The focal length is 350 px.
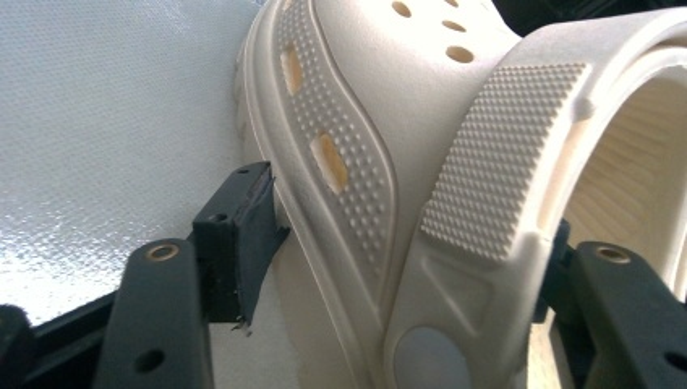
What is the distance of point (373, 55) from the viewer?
0.326ft

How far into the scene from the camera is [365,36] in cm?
10.1
